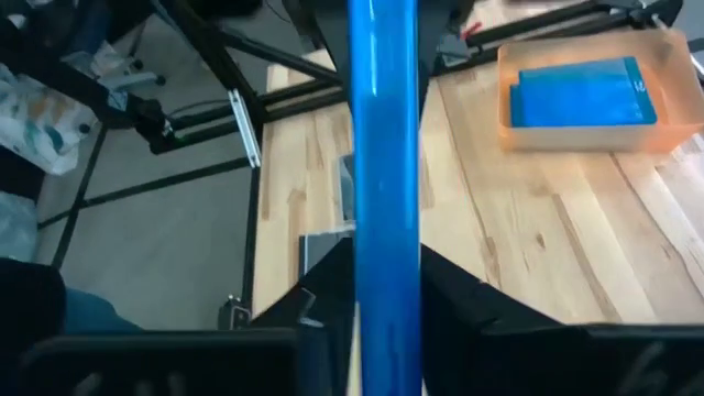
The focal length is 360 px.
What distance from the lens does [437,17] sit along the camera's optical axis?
0.448 ft

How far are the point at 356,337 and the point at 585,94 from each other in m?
0.632

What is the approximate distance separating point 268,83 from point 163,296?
4.135ft

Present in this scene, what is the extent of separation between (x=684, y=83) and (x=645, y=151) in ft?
0.351

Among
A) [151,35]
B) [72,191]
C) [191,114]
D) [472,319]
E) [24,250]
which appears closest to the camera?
[472,319]

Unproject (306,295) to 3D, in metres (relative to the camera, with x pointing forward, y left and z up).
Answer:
(0.069, 0.008, -0.019)

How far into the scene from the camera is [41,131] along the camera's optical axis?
2291 millimetres

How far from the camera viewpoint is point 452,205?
56.3 centimetres

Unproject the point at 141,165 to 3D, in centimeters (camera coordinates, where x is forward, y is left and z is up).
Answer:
(213.3, 124.8, 17.3)

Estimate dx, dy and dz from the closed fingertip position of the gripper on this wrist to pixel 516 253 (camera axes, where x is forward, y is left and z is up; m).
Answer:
(0.391, -0.223, -0.064)

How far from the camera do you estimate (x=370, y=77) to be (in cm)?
7.8

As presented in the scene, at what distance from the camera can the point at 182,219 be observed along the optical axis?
5.990 ft

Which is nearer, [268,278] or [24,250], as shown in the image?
[268,278]

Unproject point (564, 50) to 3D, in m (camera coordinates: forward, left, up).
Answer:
(0.592, -0.358, 0.241)

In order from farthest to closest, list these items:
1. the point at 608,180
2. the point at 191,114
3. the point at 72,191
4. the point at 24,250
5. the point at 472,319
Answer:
the point at 72,191 → the point at 24,250 → the point at 191,114 → the point at 608,180 → the point at 472,319

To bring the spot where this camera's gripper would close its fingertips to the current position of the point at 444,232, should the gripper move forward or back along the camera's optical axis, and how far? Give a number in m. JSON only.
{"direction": "forward", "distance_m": 0.436}

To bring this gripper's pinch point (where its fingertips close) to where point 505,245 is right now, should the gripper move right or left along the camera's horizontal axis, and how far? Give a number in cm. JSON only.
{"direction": "right", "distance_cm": 21.1}

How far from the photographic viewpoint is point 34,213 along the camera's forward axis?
82.94 inches

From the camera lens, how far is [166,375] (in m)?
0.034

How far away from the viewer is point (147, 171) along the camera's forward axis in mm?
2093

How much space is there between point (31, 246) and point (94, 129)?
0.899 metres

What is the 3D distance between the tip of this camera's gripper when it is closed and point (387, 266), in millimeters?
30

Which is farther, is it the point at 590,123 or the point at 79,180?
the point at 79,180

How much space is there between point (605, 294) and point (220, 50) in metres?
0.683

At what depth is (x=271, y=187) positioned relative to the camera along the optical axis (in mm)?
685

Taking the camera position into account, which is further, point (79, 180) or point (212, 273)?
point (79, 180)

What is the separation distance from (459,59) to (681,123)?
1.154 feet
